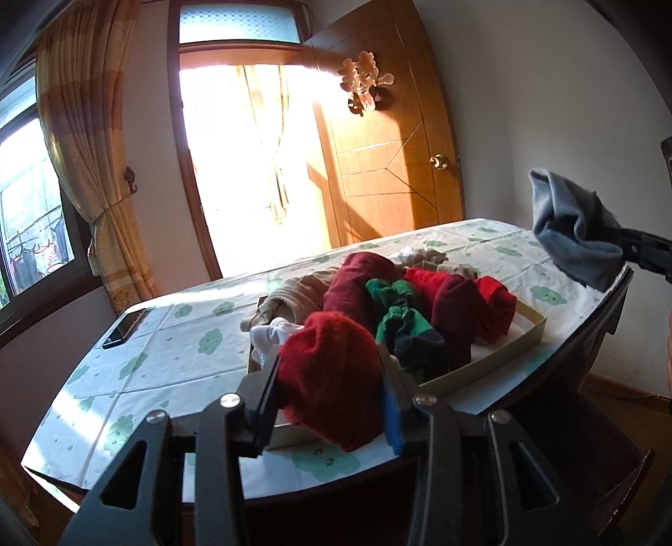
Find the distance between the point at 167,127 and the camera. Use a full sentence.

The camera sees the point at 167,127 at a depth of 831 mm.

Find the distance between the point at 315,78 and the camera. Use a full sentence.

The camera sees the point at 315,78 at a depth of 1105 mm.

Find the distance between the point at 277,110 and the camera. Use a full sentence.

The camera sees the point at 277,110 at a depth of 2546 mm.

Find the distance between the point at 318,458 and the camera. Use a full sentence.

The camera sees the point at 318,458 at a depth of 162 mm.

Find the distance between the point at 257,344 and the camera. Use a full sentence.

The camera sees the point at 257,344 at a depth of 232 mm.

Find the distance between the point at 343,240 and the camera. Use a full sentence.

The camera sees the point at 343,240 at a depth of 1535 mm.

